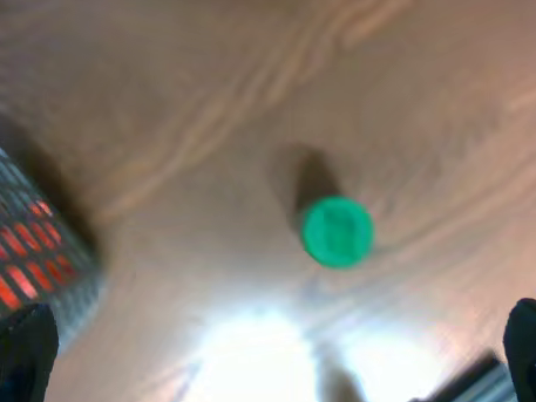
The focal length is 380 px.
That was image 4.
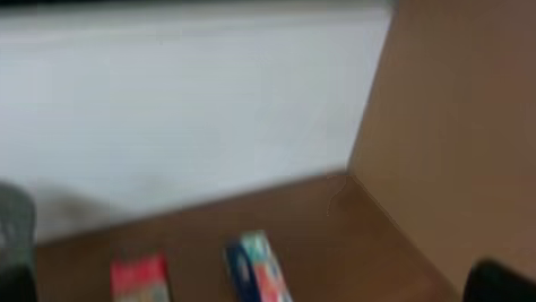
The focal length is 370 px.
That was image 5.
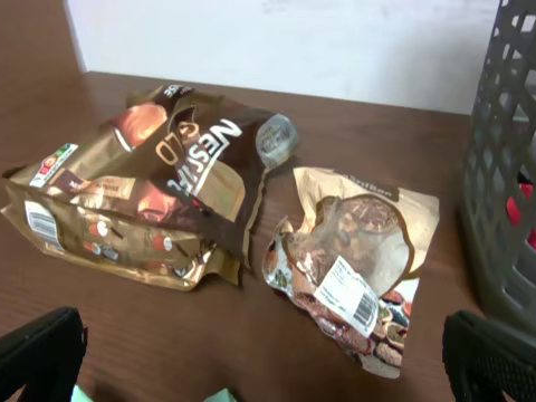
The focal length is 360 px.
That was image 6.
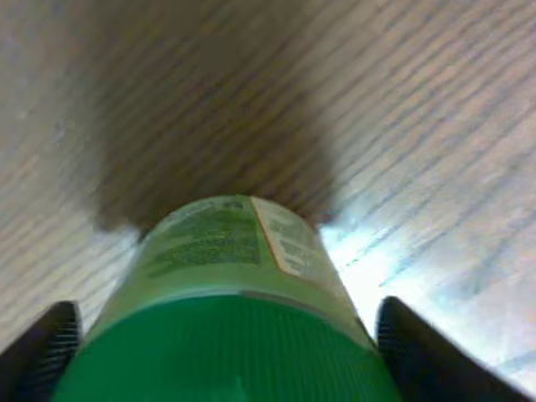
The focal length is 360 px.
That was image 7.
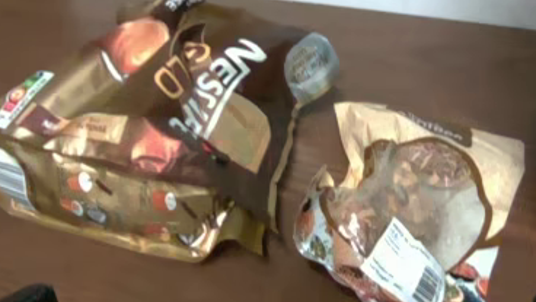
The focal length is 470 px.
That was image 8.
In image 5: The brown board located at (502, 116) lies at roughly 519 millimeters from the camera.
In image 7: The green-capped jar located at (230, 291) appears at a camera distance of 69 millimeters.
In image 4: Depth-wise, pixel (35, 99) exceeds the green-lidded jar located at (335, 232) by 81 millimeters.
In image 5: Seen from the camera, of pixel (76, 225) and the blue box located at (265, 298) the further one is pixel (76, 225).
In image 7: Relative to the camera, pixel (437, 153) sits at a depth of 119 millimeters.
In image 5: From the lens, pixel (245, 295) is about 537 millimeters away.
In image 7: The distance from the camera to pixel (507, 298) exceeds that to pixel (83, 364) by 74 millimeters.
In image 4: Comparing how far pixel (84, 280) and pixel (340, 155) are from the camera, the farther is pixel (340, 155).
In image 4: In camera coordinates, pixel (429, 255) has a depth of 429 millimeters.
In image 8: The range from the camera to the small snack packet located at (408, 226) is 282 millimeters.
